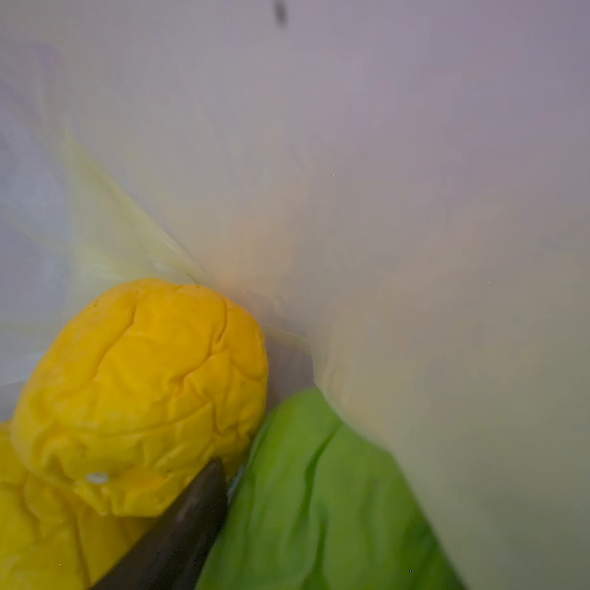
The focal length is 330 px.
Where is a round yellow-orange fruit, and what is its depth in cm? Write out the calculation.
Position in the image: (144, 396)
Edges: (55, 339), (244, 454)
Size in the image = √((244 - 55)² + (454 - 339)²) = 221 px
Physical size ≈ 6.2 cm
Distance = focal length × physical size / size in the image = 330 × 6.2 / 221 = 9.3 cm
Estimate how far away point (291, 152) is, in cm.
19.8
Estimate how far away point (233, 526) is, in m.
0.081
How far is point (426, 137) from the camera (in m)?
0.196
